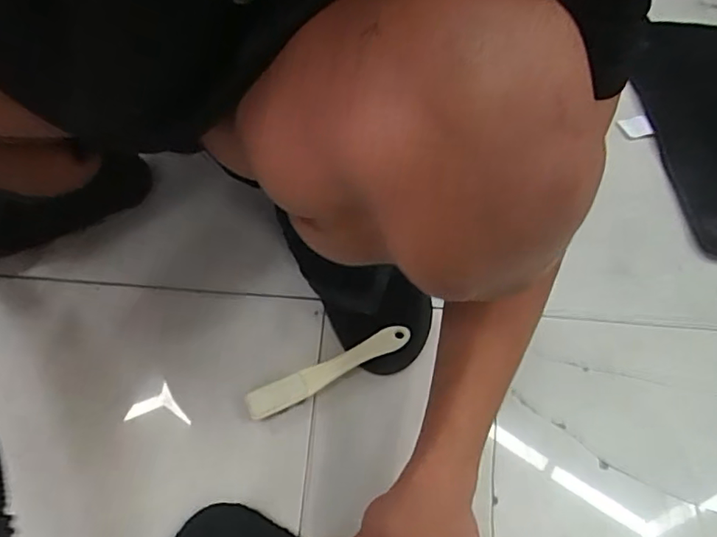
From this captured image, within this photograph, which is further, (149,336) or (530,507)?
(149,336)

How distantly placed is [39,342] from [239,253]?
0.710ft

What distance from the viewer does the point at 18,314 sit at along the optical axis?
22.58 inches

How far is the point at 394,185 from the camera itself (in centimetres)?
20.0

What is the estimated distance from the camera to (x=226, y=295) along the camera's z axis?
615mm

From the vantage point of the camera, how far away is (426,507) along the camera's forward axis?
0.389 m

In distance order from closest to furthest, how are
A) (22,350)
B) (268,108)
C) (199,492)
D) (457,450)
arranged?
(268,108) → (457,450) → (199,492) → (22,350)

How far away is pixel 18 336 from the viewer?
0.564m

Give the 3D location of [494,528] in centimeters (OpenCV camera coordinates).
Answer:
(11.7, 22.4, 48.6)

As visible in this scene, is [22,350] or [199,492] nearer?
[199,492]

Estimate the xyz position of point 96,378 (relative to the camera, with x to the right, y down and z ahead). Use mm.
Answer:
(-257, 109, 559)

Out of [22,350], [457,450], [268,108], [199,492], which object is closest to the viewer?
[268,108]

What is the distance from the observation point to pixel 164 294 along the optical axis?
2.008ft

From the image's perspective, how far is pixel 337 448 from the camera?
525 mm

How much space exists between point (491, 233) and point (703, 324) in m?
0.567

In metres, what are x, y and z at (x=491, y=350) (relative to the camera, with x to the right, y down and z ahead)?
(0.096, 0.059, 0.407)

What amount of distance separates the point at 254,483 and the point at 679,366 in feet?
1.502

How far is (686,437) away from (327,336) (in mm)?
365

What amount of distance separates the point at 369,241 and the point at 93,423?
408 mm

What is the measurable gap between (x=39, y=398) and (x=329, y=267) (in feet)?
0.997

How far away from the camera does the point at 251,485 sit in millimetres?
498

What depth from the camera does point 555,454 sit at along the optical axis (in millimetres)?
529
